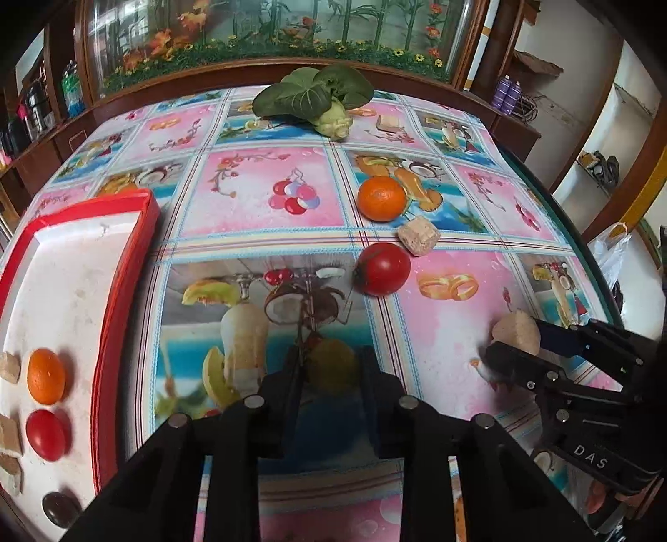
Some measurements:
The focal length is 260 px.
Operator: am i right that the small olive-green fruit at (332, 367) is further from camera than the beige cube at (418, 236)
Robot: nope
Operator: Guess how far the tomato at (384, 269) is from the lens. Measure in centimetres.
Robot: 13.0
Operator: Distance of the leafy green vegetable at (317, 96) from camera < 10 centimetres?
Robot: nope
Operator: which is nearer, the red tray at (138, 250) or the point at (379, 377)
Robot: point at (379, 377)
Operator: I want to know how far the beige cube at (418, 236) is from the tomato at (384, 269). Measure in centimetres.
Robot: 4.7
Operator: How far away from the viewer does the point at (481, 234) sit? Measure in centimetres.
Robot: 20.2
